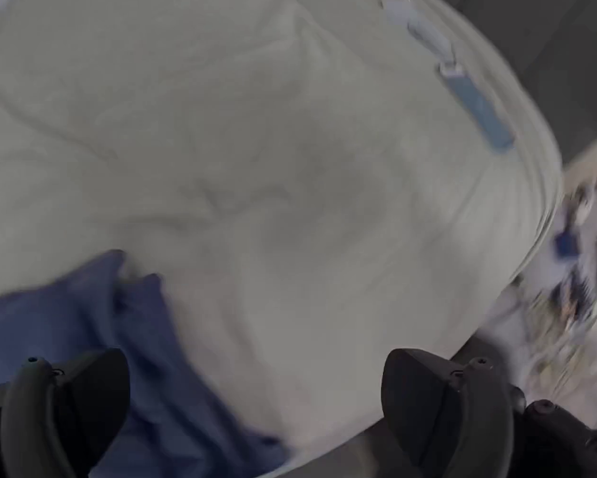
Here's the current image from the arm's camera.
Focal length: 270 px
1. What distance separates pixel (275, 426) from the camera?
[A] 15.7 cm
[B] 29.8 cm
[A] 15.7 cm
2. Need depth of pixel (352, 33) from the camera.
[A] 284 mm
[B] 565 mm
[A] 284 mm
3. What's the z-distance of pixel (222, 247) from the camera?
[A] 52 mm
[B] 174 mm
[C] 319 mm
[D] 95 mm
[B] 174 mm
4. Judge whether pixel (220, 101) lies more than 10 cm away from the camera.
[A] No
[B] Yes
[B] Yes
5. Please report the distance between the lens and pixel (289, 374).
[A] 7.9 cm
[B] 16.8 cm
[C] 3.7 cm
[B] 16.8 cm
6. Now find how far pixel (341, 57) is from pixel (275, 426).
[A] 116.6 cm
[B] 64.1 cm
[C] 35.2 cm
[C] 35.2 cm
